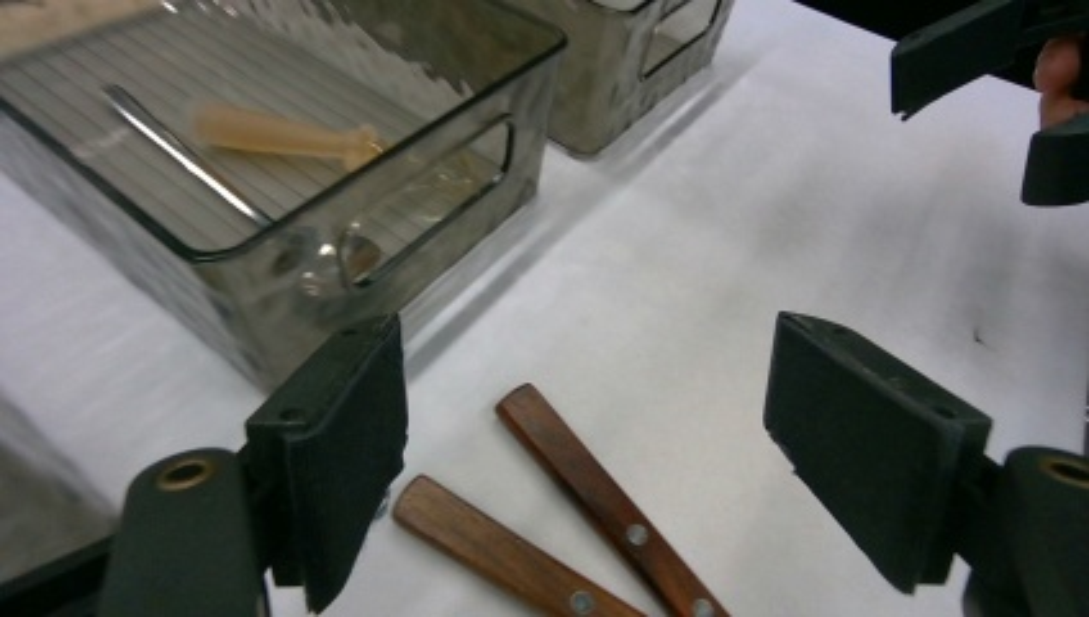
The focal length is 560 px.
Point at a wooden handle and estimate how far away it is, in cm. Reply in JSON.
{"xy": [535, 422], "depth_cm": 18.7}
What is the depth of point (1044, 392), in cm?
23.4
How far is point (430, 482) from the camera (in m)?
0.17
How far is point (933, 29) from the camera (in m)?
0.19
